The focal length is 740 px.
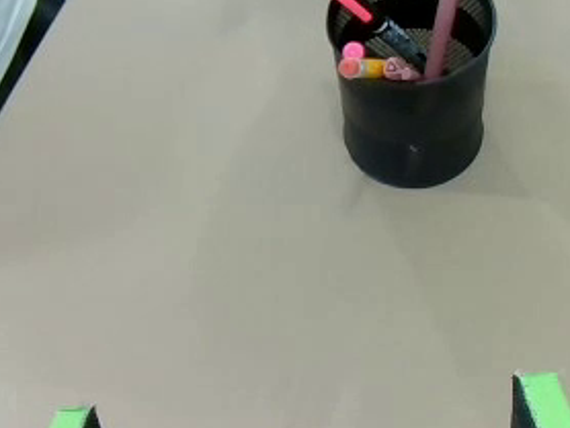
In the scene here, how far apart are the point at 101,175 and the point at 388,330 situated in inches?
7.98

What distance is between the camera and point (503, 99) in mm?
435

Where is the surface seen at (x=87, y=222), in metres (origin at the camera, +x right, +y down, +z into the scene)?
(-0.120, 0.005, 0.443)

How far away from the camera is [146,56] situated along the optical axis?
1.621ft

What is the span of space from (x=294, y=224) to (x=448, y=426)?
0.465 ft

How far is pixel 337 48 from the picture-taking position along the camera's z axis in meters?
0.366

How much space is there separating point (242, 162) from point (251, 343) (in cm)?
11.2

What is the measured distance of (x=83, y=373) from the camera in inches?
15.71

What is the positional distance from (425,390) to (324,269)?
0.086 meters

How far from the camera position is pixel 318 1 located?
0.492 metres

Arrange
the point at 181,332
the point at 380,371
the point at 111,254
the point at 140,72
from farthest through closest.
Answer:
the point at 140,72 > the point at 111,254 > the point at 181,332 > the point at 380,371

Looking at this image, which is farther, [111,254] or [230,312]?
[111,254]

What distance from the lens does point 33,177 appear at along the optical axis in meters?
0.464

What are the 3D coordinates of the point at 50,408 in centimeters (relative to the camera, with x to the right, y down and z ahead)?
(-13.1, 10.9, 39.2)

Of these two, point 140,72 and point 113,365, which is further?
point 140,72

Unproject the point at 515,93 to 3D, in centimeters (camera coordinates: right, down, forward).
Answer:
(14.1, -7.4, 43.5)

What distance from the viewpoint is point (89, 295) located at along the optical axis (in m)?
0.420

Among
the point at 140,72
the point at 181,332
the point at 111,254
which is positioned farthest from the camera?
the point at 140,72

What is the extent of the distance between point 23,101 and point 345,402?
30.3 centimetres

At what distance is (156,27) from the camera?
19.90 inches

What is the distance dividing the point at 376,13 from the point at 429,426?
21.1cm

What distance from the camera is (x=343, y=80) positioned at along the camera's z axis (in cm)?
36.4

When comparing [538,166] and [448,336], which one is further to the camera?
[538,166]
